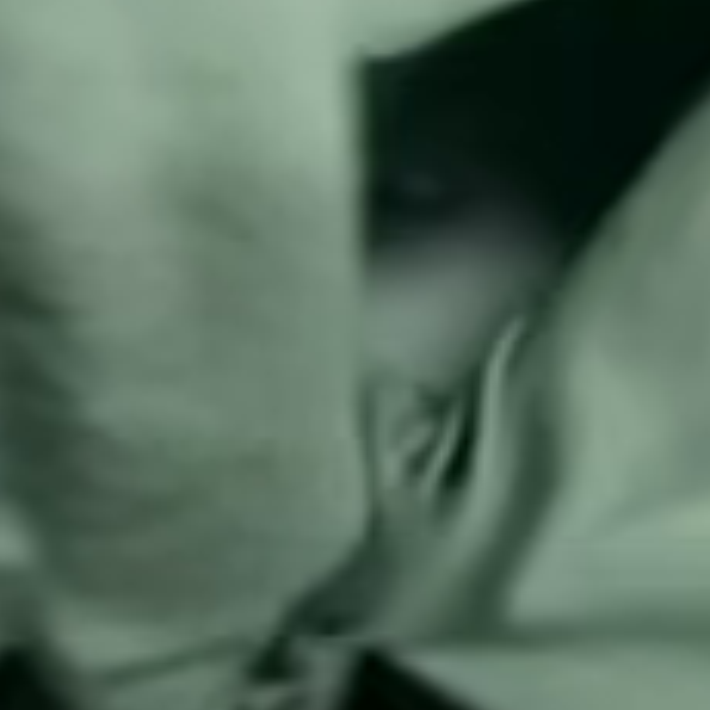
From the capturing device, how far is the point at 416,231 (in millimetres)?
165

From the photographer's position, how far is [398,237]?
0.540ft

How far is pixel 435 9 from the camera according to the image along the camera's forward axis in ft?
0.510

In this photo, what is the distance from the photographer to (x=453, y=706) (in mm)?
173

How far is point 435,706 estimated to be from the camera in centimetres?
17.2

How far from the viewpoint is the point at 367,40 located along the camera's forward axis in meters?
0.155

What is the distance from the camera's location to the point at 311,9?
0.153 m
